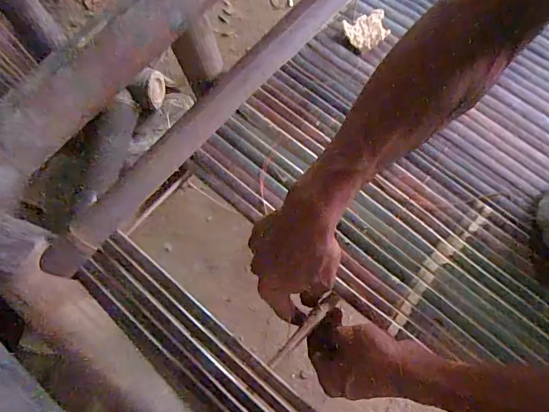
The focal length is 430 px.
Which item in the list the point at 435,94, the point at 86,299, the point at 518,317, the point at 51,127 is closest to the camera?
the point at 435,94

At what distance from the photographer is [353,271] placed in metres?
0.433

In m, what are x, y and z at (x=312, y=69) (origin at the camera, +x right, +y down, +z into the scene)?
(0.047, -0.164, 0.511)

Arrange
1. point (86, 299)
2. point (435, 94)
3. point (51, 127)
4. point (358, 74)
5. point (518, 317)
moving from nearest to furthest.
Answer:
point (435, 94) → point (518, 317) → point (86, 299) → point (358, 74) → point (51, 127)

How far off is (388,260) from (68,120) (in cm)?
62.5

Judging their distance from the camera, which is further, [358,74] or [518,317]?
[358,74]

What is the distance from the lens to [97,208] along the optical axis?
79.1 cm

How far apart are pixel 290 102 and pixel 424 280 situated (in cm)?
25.1

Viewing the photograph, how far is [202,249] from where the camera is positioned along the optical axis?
0.818 metres

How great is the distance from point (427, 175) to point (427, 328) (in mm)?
162

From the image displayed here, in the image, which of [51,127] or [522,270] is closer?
[522,270]

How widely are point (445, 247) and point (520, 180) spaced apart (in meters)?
0.116

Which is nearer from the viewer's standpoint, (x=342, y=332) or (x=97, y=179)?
(x=342, y=332)

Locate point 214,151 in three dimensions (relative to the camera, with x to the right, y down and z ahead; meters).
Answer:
(-0.066, -0.061, 0.488)

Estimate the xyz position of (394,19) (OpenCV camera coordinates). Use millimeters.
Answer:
(153, -236, 531)

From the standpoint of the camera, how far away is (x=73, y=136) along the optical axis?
2.586 ft

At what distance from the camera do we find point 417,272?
0.426 metres

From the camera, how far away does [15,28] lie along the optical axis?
2.228 ft

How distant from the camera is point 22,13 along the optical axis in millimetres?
681

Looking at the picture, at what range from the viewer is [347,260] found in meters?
0.435

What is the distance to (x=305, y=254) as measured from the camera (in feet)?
1.277

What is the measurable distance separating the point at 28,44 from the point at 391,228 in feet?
2.102

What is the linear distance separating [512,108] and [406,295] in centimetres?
25.0
